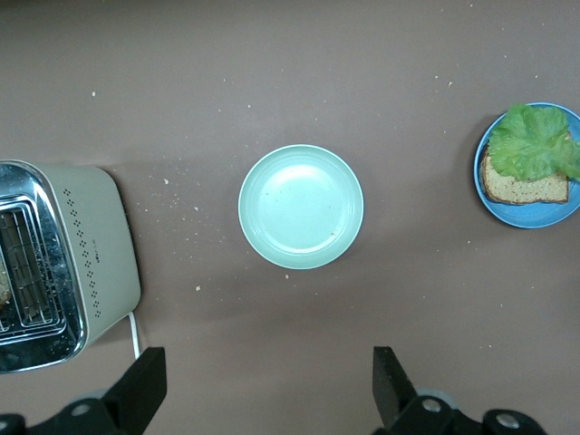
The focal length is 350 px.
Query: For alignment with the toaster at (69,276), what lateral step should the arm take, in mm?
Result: 252 mm left
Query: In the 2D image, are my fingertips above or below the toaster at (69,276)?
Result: below
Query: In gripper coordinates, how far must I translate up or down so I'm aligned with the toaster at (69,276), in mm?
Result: 24 mm down
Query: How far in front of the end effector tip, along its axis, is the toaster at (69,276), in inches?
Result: 9.5 in
